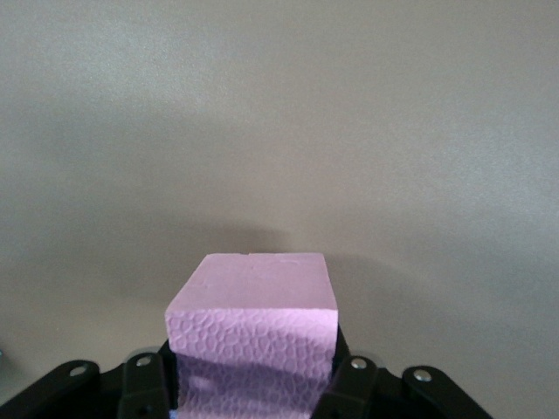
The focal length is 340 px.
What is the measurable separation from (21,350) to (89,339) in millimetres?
58

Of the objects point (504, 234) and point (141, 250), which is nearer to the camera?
point (504, 234)

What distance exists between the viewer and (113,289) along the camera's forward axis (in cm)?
24.3

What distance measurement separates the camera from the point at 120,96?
0.712ft

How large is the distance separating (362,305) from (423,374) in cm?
12.4

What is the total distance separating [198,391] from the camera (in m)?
0.12

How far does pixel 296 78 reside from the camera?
206mm

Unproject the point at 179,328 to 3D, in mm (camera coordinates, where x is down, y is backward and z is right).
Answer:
(40, -116, -35)

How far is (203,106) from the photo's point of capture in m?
0.21

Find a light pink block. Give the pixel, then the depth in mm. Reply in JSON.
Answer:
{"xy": [253, 313], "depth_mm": 114}

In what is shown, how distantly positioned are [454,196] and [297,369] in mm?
153

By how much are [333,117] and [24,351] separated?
0.949ft

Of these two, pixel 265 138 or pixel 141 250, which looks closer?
pixel 265 138

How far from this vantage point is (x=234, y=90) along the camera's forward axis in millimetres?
211

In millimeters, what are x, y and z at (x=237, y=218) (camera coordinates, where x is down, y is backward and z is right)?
(4, -226, -30)

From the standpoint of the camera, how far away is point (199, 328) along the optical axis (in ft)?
0.38

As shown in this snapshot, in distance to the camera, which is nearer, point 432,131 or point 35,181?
point 432,131

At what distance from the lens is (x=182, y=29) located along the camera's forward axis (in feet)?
0.68
